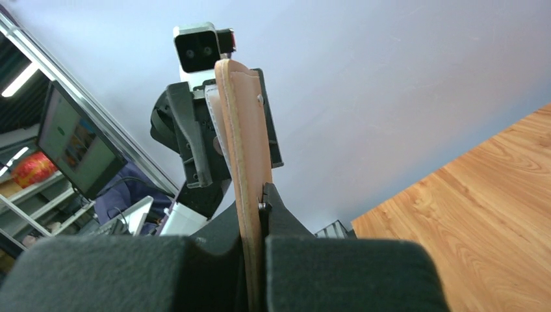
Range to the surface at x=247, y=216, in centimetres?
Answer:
About 9 centimeters.
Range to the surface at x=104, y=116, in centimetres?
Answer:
About 68 centimeters.
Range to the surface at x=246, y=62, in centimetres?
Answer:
About 64 centimeters.
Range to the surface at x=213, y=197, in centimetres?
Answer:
About 37 centimeters.
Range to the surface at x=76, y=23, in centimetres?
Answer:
About 61 centimeters.
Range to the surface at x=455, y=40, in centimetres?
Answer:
About 62 centimeters.
